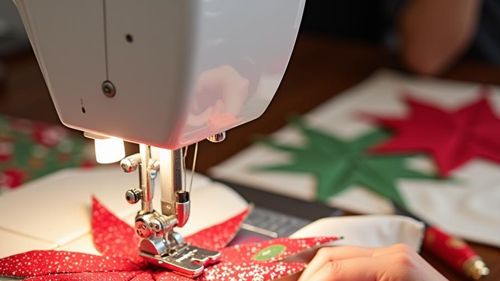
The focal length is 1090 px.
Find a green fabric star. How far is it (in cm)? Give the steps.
Location: (345, 163)
Edges: (261, 141), (439, 178)
Apparent size = sqrt((439 - 261)**2 + (178 - 141)**2) = 182 px
Physical size ~ 16.8 cm
Depth = focal length * physical size / apparent size = 1090 * 16.8 / 182 = 100.6 cm
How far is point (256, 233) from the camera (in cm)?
75.3
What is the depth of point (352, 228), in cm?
73.3
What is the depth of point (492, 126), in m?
1.083
